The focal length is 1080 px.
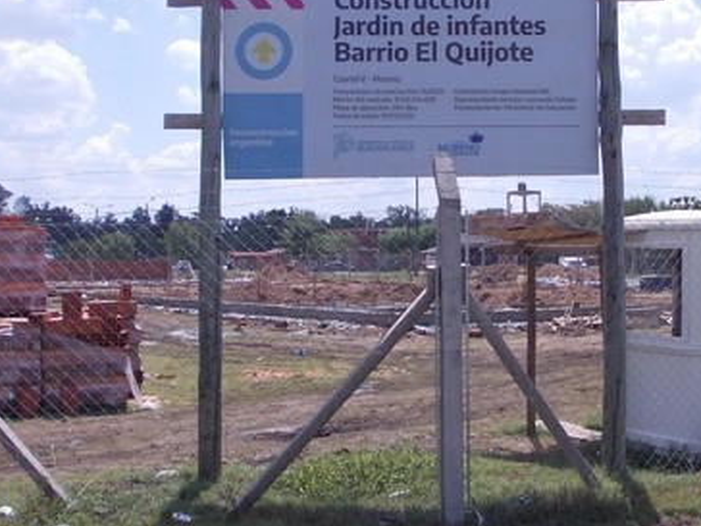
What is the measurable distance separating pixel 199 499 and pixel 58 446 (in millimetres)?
4175

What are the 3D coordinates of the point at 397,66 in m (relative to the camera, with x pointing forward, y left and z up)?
(8.26, -0.36, 1.51)

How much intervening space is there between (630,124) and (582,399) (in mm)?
5455

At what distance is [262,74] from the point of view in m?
8.28

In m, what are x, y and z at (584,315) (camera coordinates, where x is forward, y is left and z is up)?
(28.72, -6.30, -1.40)

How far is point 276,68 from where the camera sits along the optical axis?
326 inches

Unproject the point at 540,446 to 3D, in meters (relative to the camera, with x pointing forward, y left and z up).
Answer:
(9.56, -1.69, -1.63)

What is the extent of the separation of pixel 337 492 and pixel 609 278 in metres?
2.65

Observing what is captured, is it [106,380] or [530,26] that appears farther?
[106,380]

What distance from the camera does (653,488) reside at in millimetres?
7549

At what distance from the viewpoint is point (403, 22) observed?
27.1 ft

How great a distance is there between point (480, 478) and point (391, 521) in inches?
49.5

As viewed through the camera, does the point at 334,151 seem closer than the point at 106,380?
Yes

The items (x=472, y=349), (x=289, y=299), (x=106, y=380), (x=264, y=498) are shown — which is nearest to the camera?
(x=264, y=498)

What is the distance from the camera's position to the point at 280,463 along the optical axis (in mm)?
6853

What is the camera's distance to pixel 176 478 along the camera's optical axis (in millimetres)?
8014

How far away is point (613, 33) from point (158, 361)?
13575 mm

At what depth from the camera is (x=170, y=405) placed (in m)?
14.3

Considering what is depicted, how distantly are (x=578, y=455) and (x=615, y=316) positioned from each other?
158 centimetres

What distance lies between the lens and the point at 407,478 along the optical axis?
747 cm

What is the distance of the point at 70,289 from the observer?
50.5 ft

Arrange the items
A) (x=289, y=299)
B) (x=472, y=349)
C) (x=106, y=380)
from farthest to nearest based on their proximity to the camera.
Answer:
(x=289, y=299) → (x=472, y=349) → (x=106, y=380)

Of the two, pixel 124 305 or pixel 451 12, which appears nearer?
pixel 451 12
